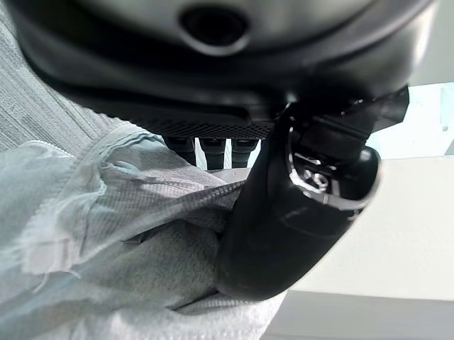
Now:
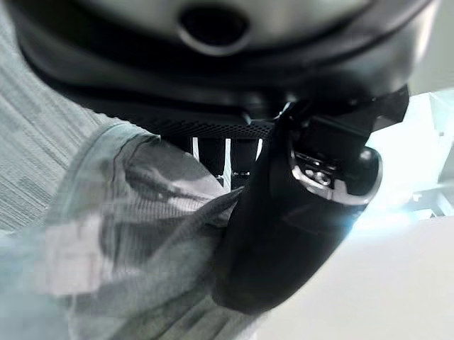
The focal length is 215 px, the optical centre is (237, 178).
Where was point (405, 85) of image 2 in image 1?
on the gripper
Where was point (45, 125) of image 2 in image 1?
hidden
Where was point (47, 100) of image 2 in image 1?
hidden
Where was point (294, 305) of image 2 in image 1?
hidden
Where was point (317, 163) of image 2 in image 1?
on the gripper
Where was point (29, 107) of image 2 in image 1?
hidden
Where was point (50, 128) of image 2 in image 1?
hidden
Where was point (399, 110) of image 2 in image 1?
on the gripper
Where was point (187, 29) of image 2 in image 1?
on the gripper
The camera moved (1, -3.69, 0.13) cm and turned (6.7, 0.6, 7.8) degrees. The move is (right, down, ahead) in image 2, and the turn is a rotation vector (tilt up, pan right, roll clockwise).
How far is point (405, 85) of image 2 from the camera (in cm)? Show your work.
In image 1: it moves with the camera, so can't triangulate
Depth ≈ 5.9 cm
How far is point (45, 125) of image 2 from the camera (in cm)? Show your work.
In image 1: hidden, so can't triangulate
Depth ≈ 70.7 cm
